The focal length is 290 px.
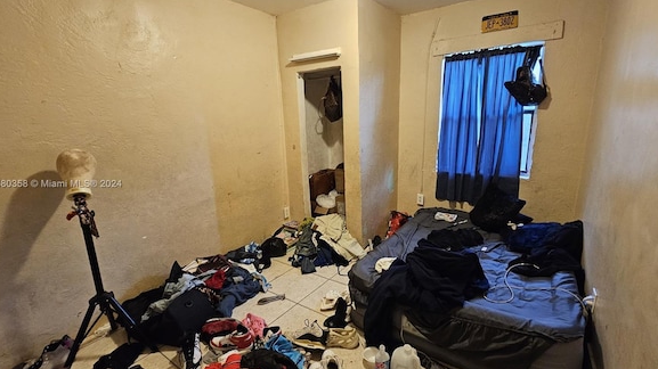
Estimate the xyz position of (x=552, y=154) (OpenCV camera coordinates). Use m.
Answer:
(2.10, -0.28, 2.67)

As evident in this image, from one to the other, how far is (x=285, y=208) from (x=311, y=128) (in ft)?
3.50

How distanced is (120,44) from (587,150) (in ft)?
12.2

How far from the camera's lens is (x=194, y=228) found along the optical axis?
2748mm

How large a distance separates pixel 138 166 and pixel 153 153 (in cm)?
15

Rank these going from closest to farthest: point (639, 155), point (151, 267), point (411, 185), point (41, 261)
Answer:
point (639, 155), point (41, 261), point (151, 267), point (411, 185)

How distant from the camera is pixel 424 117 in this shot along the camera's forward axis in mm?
3308

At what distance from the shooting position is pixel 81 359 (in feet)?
6.39

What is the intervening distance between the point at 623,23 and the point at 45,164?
11.9ft

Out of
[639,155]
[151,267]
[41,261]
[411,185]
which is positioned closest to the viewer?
[639,155]

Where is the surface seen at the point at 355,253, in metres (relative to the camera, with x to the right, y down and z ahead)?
(0.28, 0.71, 3.02)

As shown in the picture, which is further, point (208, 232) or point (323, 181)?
point (323, 181)

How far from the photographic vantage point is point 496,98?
2.79m

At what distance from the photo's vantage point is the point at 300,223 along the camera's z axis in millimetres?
3600

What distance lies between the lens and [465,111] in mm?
2981

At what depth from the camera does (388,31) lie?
3069 mm

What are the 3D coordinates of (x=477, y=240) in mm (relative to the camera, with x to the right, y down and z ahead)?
(1296, 491, 2500)

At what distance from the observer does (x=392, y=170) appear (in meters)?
3.53

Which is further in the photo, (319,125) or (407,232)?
(319,125)

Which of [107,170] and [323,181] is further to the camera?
[323,181]

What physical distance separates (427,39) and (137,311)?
11.9 ft

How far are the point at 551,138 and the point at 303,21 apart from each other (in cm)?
265

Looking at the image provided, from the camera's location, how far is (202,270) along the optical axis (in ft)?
8.62
